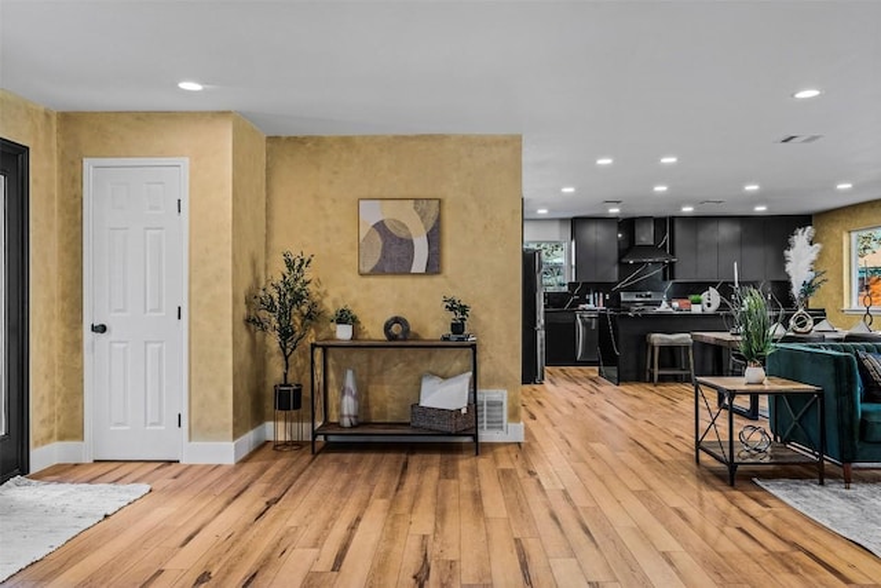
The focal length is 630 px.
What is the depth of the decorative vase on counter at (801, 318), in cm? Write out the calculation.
Edges: (801, 306), (801, 334)
Physical size ~ 24.7 cm
Size in pixels = 334 - 306 = 28 px
Distance from the camera = focal length * physical size / size in pixels = 630 * 24.7 / 28 = 555.8 cm
